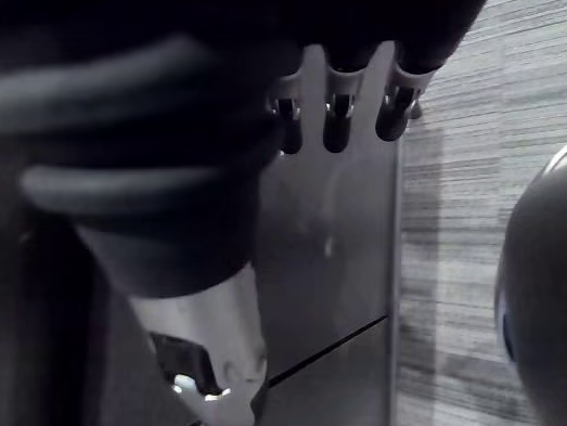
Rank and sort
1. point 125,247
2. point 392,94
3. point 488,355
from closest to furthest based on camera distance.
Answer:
point 125,247
point 392,94
point 488,355

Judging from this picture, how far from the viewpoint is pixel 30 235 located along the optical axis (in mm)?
84

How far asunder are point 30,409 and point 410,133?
670mm

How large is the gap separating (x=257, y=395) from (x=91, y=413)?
5.5 centimetres

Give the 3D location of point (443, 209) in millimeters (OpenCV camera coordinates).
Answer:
(290, -6, 585)

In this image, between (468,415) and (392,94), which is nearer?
(392,94)

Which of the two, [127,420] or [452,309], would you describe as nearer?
[127,420]

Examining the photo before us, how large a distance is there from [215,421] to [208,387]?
14 mm

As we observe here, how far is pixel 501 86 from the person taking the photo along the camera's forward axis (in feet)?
1.823

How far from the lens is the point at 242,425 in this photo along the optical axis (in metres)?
0.080

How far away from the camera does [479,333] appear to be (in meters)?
0.531

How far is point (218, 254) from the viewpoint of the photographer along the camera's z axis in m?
0.061

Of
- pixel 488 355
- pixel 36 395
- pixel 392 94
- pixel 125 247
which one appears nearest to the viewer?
pixel 125 247

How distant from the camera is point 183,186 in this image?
0.169 feet

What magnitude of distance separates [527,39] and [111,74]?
70.8 centimetres

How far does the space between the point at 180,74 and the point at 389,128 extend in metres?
0.140

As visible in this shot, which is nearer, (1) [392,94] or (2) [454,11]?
(2) [454,11]

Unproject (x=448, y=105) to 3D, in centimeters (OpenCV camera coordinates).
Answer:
(30.2, -19.6, 60.2)

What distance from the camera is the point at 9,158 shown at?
0.262 feet

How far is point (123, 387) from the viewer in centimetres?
10.3

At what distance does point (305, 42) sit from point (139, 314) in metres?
0.061

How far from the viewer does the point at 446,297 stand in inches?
22.28

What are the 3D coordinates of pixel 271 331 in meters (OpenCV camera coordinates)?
(-0.007, 0.071, 0.192)
